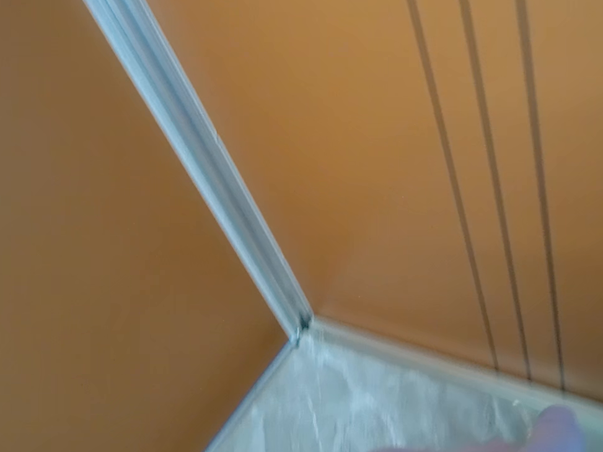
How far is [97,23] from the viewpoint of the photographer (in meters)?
0.491

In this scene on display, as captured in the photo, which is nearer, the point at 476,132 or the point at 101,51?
the point at 476,132

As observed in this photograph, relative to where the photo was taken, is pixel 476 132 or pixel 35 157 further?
pixel 35 157

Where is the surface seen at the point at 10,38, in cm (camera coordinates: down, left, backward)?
(-17.3, 28.9, -44.0)

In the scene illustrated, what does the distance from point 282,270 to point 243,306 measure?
83 millimetres

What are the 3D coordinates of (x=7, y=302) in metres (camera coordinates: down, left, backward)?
(0.079, 0.316, -0.455)

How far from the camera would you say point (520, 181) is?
1.112ft

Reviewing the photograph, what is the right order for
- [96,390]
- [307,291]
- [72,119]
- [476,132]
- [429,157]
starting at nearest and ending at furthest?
1. [476,132]
2. [429,157]
3. [72,119]
4. [96,390]
5. [307,291]

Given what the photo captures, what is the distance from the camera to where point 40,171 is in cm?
46.6

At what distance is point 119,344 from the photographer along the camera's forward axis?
1.775 ft

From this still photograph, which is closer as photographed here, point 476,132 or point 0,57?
point 476,132

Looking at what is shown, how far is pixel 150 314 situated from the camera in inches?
22.23

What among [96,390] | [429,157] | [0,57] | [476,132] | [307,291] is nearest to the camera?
[476,132]

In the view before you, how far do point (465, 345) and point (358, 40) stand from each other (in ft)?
1.197

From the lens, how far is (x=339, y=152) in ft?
1.472

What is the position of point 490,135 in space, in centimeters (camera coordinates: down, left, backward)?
(-6.7, -15.2, -33.5)

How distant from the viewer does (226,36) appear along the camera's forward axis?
451 millimetres

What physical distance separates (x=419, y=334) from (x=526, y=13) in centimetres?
39.6

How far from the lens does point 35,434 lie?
48.5 centimetres

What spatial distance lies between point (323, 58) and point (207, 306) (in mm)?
381

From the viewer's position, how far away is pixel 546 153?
0.312 m

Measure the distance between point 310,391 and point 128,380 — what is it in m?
0.245

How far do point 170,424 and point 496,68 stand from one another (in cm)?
58.5
